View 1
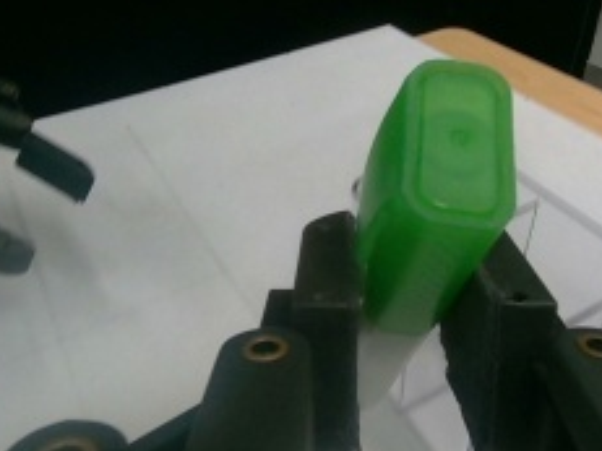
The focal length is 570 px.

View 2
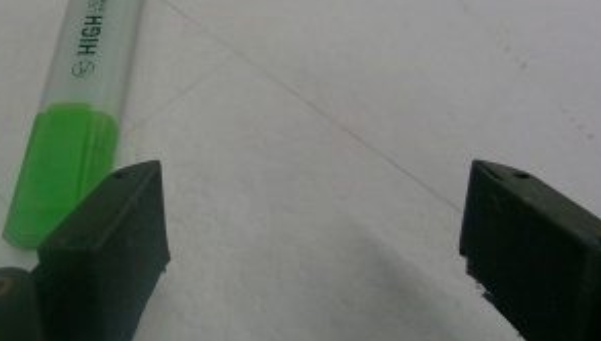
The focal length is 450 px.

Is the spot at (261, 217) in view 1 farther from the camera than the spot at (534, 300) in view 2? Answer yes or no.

yes

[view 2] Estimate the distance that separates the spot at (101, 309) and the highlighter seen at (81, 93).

approx. 9.0 cm

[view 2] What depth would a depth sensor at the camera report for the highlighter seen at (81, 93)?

approx. 13.4 cm

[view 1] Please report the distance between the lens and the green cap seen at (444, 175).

approx. 7.0 cm

